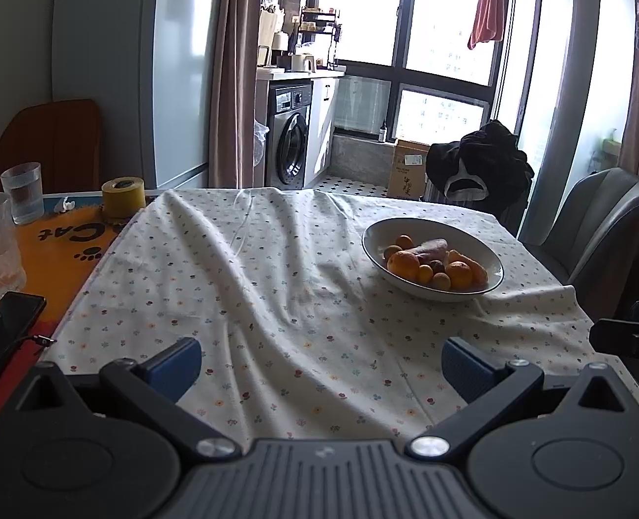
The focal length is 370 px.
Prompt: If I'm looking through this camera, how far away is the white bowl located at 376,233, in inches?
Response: Approx. 21.0 in

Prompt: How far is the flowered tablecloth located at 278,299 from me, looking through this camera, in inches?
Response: Approx. 16.9 in

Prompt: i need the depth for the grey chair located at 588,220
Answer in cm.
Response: Approx. 108.8 cm

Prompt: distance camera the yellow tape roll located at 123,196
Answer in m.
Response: Approx. 0.557 m

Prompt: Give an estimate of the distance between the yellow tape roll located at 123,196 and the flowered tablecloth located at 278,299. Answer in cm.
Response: Approx. 35.0 cm

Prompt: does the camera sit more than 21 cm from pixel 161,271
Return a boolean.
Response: True

